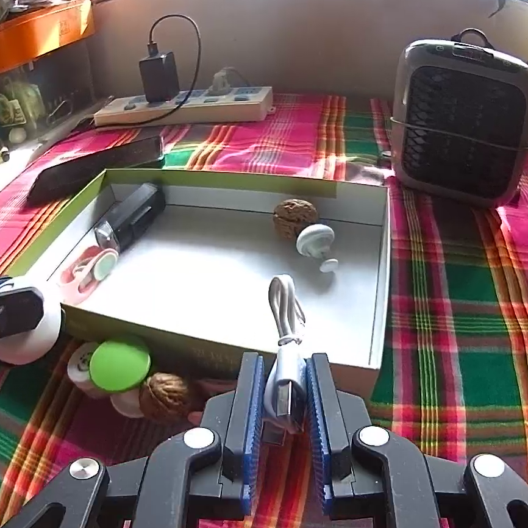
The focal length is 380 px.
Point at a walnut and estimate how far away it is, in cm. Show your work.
Position in the image: (291, 214)
Edges: (276, 231), (309, 202)
Size in the image = √((309 - 276)² + (231 - 202)²) = 44 px
Real size ≈ 3.0 cm
Distance = focal length · real size / size in the image = 380 · 3.0 / 44 = 25.9 cm
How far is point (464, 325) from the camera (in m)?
0.206
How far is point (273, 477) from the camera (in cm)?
15.2
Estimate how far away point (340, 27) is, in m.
0.463
